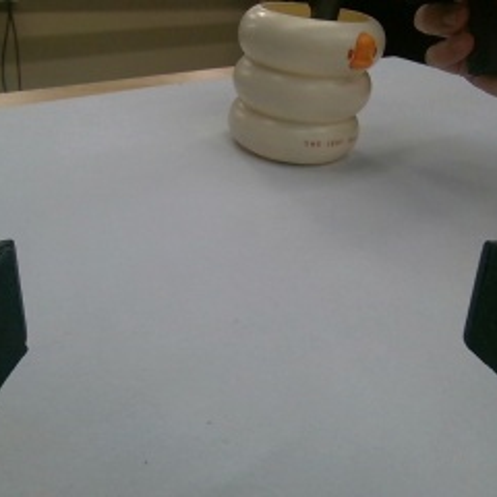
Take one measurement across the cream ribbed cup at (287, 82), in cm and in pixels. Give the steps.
Actual size ≈ 9.7 cm
Opposite edges: (233, 74), (368, 94)
Size in pixels = √((368 − 233)² + (94 − 74)²) = 136 px
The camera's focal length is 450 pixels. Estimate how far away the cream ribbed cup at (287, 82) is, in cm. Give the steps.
Distance = focal length × actual size ÷ size in pixels = 450 × 9.7 ÷ 136 = 32.1 cm
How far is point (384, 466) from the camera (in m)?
0.149
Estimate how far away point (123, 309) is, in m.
0.199
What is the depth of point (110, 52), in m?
1.527
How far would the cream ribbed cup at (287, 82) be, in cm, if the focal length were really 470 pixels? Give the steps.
Distance = focal length × actual size ÷ size in pixels = 470 × 9.7 ÷ 136 = 33.5 cm
